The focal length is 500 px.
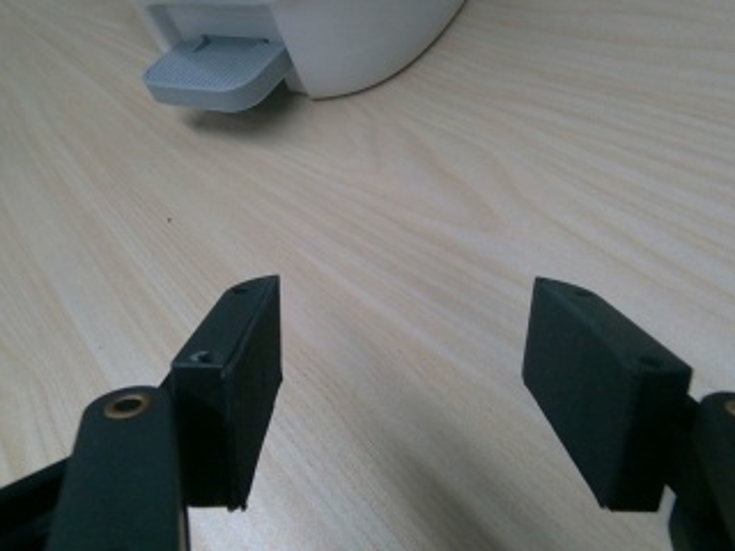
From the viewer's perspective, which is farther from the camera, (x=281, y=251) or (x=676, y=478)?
(x=281, y=251)

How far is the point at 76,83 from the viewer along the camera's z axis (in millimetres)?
308

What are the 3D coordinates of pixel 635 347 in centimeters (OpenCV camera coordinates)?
(3.9, 1.1, 7.4)

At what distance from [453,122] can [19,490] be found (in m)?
0.188

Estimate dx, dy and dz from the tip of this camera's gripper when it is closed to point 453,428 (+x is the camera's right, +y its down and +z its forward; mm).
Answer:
(17, 35, 24)

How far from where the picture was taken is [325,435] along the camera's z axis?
0.143 m

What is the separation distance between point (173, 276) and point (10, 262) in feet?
0.296

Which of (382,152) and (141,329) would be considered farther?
(382,152)

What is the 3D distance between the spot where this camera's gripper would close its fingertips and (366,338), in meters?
0.048

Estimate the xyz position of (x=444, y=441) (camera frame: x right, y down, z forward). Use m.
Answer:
(0.021, 0.045, 0.135)

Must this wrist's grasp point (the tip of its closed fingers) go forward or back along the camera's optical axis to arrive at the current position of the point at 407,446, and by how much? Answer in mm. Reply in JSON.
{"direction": "forward", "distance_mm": 24}

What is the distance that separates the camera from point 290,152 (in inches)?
8.66

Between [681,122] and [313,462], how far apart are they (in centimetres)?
17.0

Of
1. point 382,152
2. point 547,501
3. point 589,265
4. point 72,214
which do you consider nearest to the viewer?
point 547,501

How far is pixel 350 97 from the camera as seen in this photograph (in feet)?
0.762

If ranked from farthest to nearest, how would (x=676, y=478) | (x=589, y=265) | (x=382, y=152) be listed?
(x=382, y=152) > (x=589, y=265) > (x=676, y=478)

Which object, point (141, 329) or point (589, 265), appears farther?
point (141, 329)

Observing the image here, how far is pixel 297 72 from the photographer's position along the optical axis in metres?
0.224

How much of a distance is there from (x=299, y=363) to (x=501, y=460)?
0.066m

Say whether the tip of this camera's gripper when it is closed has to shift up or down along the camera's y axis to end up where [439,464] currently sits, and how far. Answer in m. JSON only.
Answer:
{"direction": "down", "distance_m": 0.043}

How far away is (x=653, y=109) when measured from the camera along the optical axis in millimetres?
186

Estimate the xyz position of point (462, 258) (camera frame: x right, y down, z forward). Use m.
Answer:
(0.032, -0.006, 0.167)

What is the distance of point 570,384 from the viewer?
3.39 inches

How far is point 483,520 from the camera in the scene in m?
0.122

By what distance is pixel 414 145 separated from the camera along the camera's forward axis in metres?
0.204

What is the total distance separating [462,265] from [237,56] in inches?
5.51

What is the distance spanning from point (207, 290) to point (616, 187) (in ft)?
0.488
